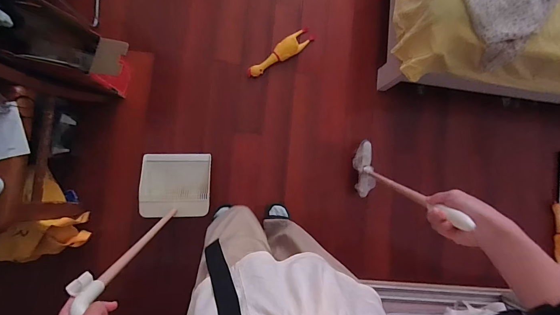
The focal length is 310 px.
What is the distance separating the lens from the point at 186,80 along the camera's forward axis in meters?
1.313

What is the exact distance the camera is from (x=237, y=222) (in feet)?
2.321

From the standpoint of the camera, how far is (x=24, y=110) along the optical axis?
830 millimetres

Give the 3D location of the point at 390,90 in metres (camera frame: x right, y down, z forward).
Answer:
(0.531, -0.323, 1.467)

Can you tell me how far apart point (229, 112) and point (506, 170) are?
51.36 inches

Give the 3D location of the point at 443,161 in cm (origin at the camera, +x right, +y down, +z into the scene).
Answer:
(78.1, 1.8, 146.3)

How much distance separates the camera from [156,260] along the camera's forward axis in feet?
4.162

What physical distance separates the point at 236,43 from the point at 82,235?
980 mm

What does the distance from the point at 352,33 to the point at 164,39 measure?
0.839m

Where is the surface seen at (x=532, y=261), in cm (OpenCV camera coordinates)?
(28.6, 11.7, 34.7)

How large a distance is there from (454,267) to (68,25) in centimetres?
184.8

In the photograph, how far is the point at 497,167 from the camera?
4.682ft

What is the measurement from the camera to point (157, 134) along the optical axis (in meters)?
1.294

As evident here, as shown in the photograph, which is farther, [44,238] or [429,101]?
[429,101]

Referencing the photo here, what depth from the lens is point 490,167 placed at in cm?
141.7

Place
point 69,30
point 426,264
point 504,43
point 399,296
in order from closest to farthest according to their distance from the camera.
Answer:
point 504,43, point 69,30, point 399,296, point 426,264

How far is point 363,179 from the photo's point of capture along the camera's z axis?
125.6 centimetres

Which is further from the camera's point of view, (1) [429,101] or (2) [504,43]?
(1) [429,101]

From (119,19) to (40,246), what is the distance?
3.121ft

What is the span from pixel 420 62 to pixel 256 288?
37.70 inches

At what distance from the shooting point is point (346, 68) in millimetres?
1387

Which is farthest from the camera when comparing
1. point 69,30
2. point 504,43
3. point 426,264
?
point 426,264
